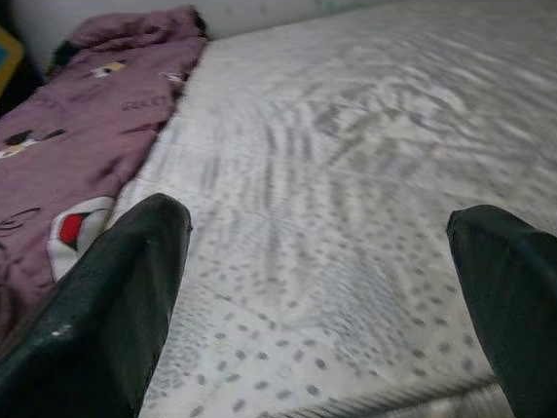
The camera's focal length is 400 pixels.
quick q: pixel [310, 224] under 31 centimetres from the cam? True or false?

false

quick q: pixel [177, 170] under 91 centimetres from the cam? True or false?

true

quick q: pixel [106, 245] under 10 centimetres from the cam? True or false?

true

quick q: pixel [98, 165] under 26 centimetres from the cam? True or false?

false

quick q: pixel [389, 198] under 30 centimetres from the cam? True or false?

false

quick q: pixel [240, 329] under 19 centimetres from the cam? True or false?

false

